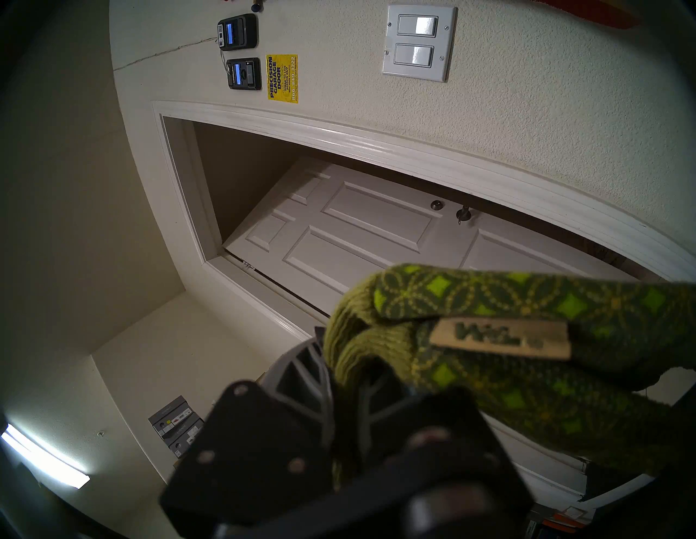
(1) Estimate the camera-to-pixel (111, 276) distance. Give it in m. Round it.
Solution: 1.6
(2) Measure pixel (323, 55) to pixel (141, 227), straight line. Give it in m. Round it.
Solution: 1.7
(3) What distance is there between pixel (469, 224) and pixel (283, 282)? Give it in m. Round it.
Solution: 0.9
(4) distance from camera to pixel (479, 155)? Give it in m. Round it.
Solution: 0.4
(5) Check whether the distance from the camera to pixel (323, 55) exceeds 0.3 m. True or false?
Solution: true
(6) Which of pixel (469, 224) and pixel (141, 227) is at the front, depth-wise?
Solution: pixel (469, 224)
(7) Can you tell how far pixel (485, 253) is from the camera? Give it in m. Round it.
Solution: 1.2
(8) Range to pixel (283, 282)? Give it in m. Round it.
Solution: 1.3
